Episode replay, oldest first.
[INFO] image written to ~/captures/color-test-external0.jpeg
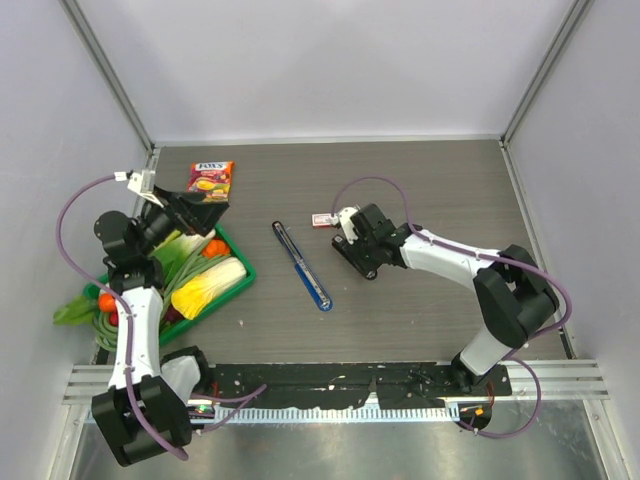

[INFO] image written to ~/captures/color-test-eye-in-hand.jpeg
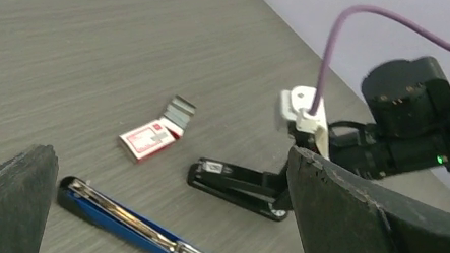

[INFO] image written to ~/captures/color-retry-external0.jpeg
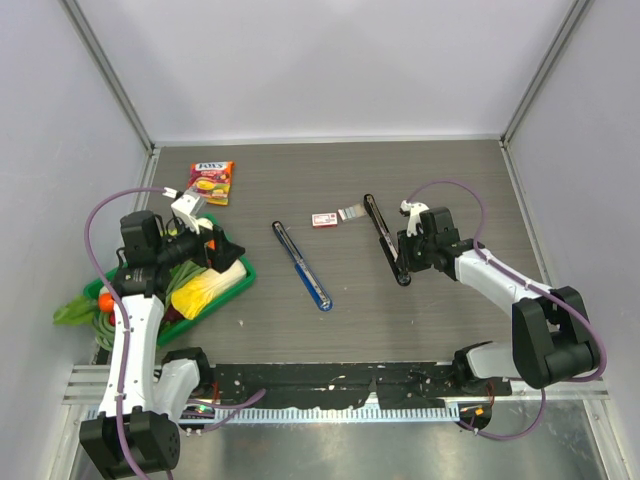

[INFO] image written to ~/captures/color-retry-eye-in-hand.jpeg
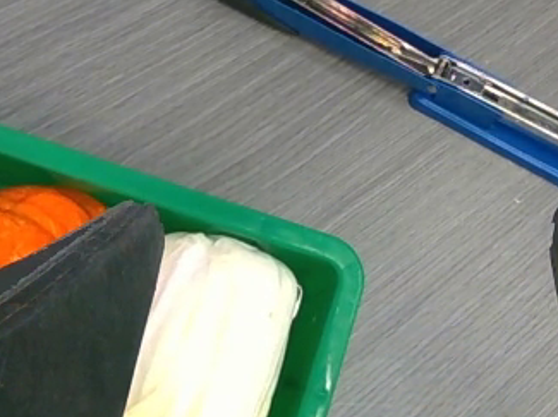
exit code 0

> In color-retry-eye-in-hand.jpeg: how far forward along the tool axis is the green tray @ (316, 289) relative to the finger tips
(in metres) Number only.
0.058
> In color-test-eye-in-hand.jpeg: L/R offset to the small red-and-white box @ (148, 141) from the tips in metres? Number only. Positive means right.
-0.035
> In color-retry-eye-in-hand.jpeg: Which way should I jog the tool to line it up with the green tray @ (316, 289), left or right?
left
